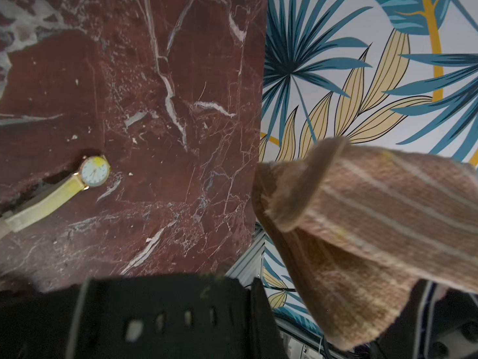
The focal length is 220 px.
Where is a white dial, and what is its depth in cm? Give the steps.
Location: (95, 170)
Endpoints: (88, 157), (101, 184)
Span in pixels = √((101 - 88)² + (184 - 157)²) = 30 px
True span ≈ 3.1 cm
Distance from the camera = focal length · true span / span in pixels = 220 · 3.1 / 30 = 22.7 cm
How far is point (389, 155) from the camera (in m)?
0.094
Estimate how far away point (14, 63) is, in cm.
17.8
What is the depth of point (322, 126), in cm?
57.3
